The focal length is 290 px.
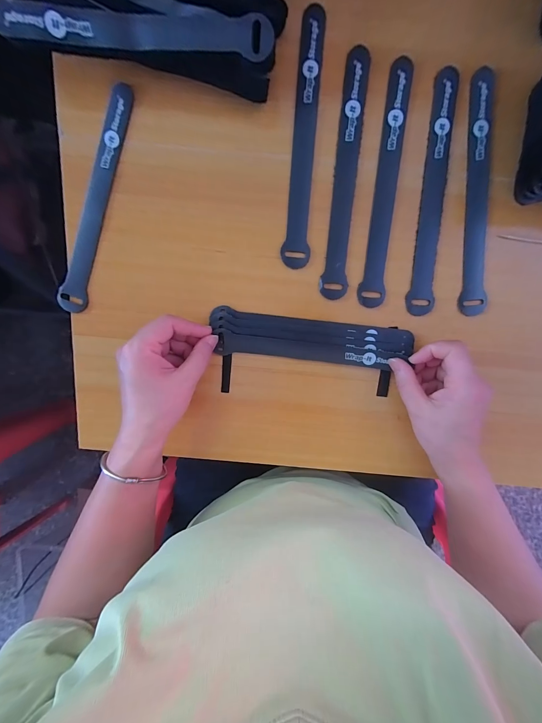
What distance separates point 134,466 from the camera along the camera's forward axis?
0.832 ft

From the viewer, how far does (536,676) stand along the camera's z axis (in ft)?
0.43

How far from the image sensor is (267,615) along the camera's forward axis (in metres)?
0.16

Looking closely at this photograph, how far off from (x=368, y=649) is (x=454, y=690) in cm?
4.2

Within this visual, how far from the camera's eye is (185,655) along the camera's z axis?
147 millimetres

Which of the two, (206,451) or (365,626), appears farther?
(206,451)

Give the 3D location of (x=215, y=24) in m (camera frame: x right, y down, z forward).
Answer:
(-0.040, -0.253, 0.246)

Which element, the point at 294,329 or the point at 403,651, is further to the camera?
the point at 294,329

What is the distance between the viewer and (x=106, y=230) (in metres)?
0.30

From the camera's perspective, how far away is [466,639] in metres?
0.14

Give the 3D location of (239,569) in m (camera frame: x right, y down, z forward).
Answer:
(-0.018, 0.128, 0.173)

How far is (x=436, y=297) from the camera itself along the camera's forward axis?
0.28 meters

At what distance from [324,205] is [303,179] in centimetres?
3.0

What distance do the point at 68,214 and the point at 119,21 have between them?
0.504 feet

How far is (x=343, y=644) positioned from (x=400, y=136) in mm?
390

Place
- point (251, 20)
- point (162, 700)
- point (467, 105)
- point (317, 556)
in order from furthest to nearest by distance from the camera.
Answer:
point (467, 105), point (251, 20), point (317, 556), point (162, 700)

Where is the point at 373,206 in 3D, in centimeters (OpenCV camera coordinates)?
(9.8, -14.4, 27.9)

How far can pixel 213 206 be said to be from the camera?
0.969ft

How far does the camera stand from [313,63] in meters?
0.28

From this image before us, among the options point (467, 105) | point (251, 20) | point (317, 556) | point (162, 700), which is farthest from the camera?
point (467, 105)

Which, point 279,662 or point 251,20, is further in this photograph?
point 251,20

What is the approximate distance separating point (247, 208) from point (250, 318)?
0.337 feet

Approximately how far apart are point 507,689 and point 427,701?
43 mm
